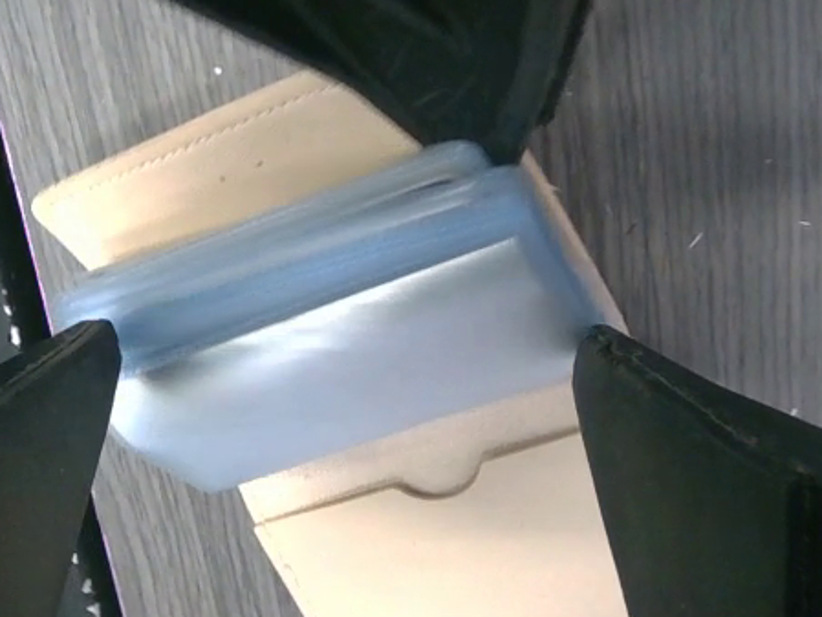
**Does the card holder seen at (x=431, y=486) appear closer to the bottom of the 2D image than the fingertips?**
Yes.

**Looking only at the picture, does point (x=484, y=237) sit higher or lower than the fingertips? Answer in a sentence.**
Point (x=484, y=237) is higher in the picture.

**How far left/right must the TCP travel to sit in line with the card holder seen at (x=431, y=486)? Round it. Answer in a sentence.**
To line the gripper up with the card holder seen at (x=431, y=486), it needs to move 2 cm to the right.

